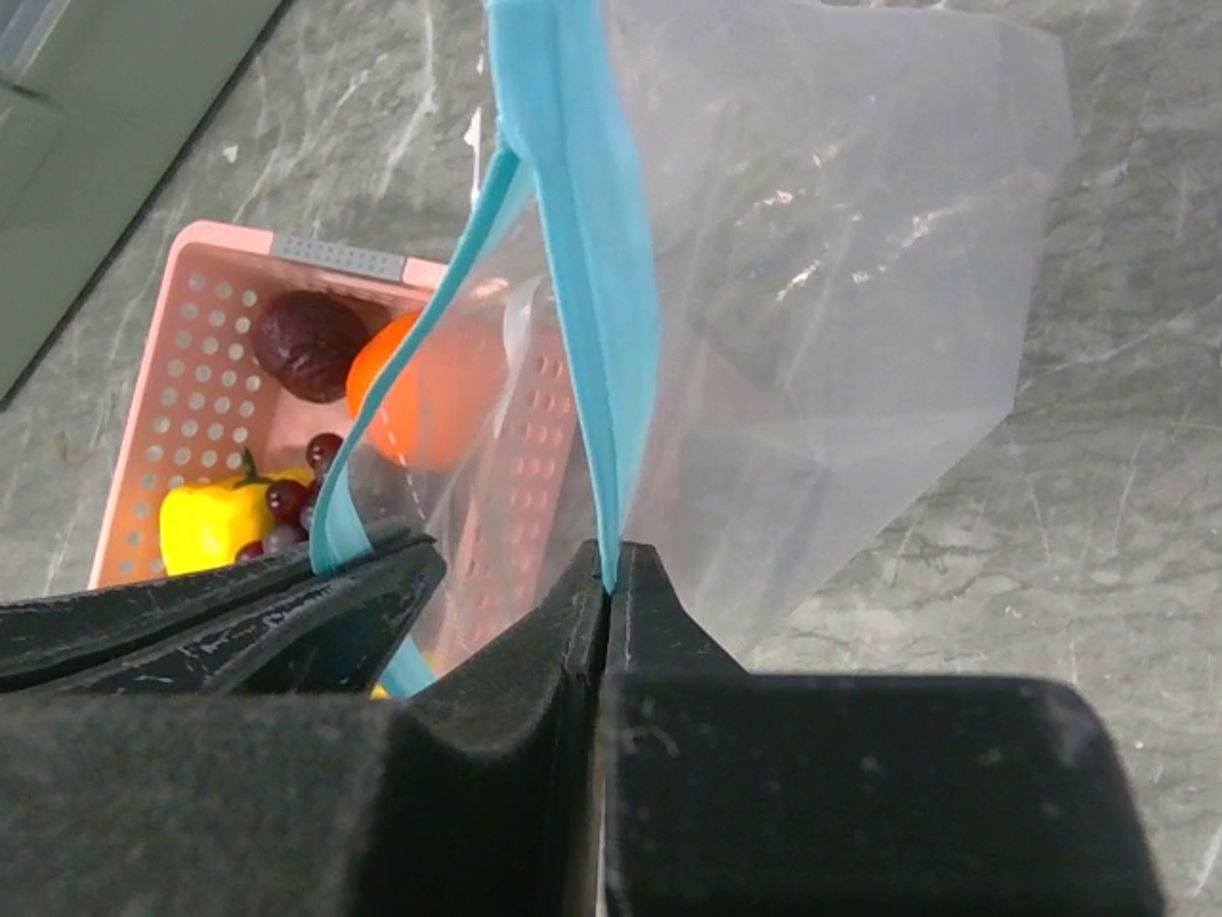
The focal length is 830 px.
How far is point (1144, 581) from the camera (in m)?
0.317
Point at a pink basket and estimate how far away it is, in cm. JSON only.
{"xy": [212, 409], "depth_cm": 44.1}
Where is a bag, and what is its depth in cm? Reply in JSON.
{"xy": [747, 256], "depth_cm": 36.5}
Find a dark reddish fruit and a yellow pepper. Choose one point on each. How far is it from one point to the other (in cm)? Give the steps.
Dark reddish fruit: pixel (308, 333), depth: about 41.3 cm
Yellow pepper: pixel (212, 514), depth: about 39.8 cm
Difference across the image: about 9.8 cm
Depth difference = 41.3 - 39.8 = 1.5 cm
Distance = sqrt(difference across the image^2 + depth difference^2) = sqrt(9.8^2 + 1.5^2) = 9.9 cm
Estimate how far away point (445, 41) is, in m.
0.457
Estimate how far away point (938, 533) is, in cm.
34.6
